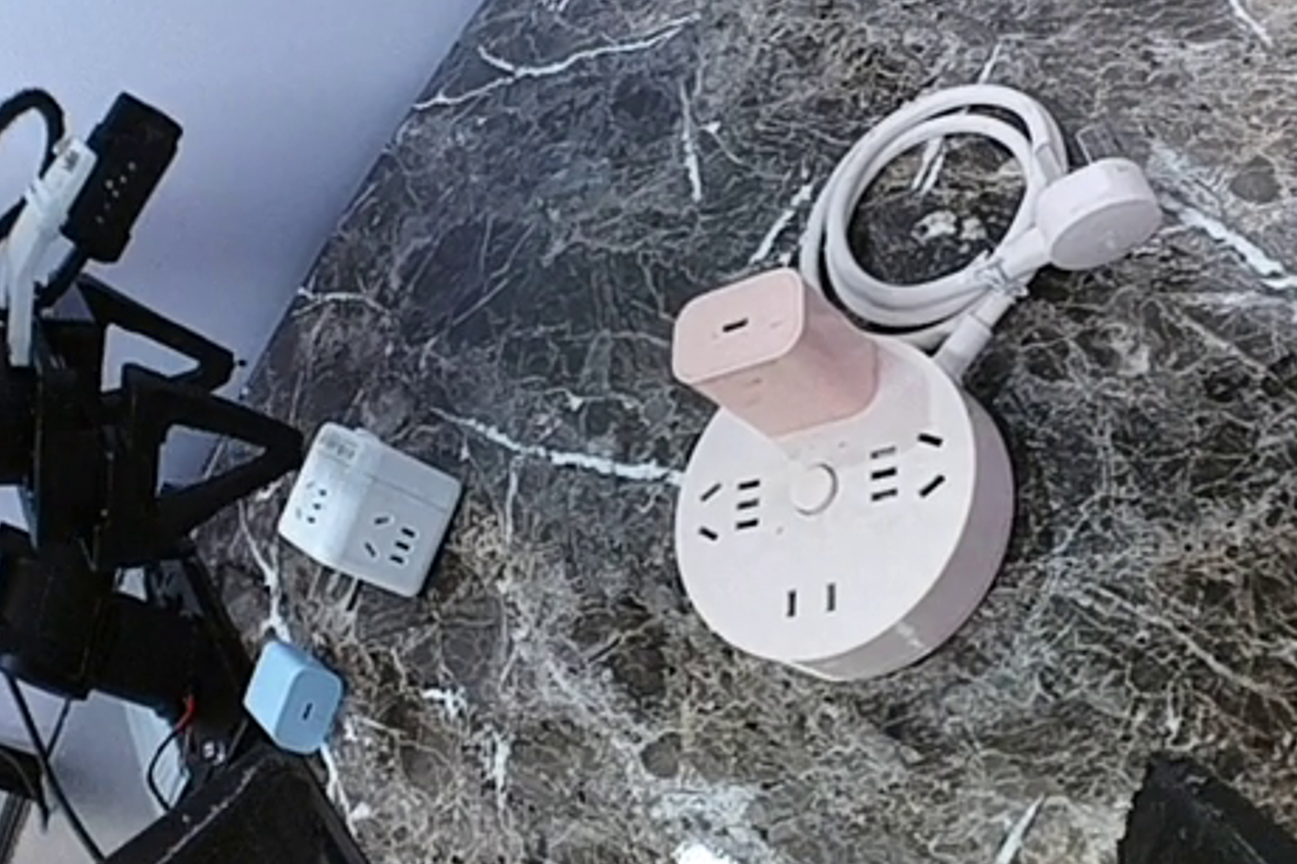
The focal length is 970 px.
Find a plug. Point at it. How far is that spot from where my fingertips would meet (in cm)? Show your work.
Where the fingertips would meet: pixel (723, 822), depth ≈ 9.4 cm
Plug: pixel (761, 344), depth ≈ 25.3 cm
Forward = object depth - fingertip depth = 25.3 - 9.4 = 15.9 cm
Right of the fingertips ≈ 1.0 cm
Down from the fingertips ≈ -4.9 cm
Straight-line distance = √(forward² + right² + down²) = √(15.9² + 1.0² + (-4.9)²) = 16.7 cm
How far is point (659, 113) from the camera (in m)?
0.467
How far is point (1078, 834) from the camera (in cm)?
20.7
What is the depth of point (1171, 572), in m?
0.225
